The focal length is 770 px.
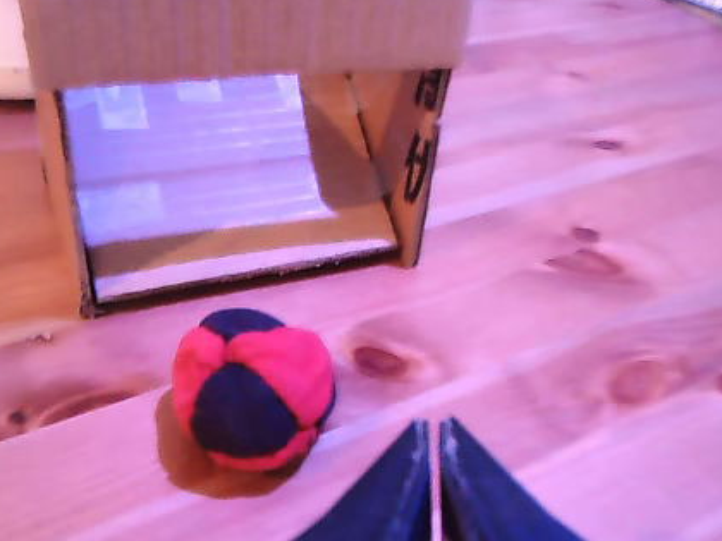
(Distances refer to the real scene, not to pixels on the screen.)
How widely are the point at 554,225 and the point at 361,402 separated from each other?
6.22 inches

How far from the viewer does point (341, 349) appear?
30.8 centimetres

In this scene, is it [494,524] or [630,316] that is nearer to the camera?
[494,524]

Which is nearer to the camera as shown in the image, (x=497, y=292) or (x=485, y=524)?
(x=485, y=524)

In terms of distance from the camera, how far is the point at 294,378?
0.242 meters

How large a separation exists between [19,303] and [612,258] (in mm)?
264

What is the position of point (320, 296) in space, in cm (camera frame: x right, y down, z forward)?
(-1.7, 1.1, 33.2)

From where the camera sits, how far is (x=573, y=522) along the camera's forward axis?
0.839ft

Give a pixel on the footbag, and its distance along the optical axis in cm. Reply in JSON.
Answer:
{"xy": [253, 390], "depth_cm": 23.9}

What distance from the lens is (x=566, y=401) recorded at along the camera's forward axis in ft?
0.974

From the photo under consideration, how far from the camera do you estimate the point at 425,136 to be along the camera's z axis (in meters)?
0.312

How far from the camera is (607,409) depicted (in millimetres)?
296

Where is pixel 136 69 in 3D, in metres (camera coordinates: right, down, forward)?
(-0.070, -0.063, 0.249)

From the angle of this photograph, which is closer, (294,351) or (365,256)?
(294,351)

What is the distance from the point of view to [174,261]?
32.5 centimetres

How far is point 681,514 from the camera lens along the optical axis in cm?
26.1

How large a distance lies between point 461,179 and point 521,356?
0.444 feet

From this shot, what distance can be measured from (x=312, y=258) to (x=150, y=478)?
11.9cm
